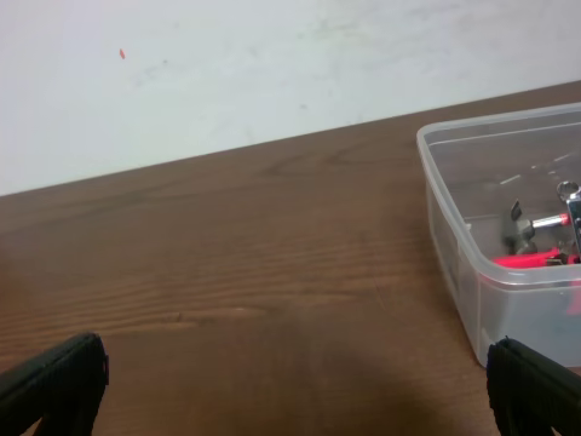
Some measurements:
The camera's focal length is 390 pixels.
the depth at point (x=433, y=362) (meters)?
Somewhere near 0.264 m.
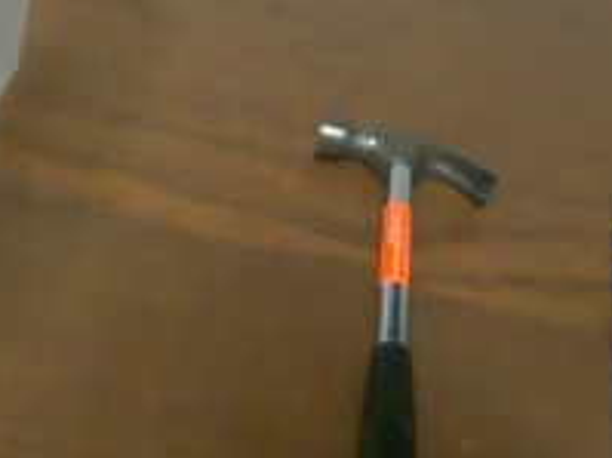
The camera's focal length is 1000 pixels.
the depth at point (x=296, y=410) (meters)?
Somewhere near 0.285 m.
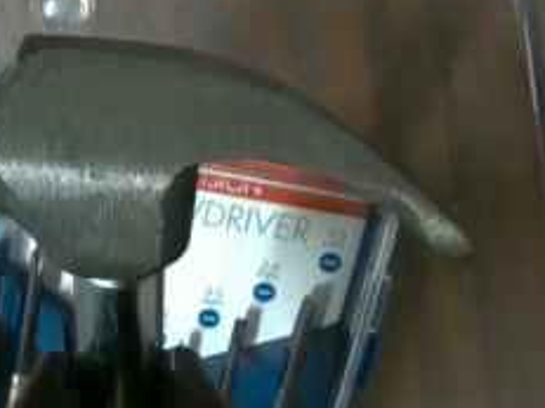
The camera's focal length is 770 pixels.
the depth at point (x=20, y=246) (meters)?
Somewhere near 0.144 m.
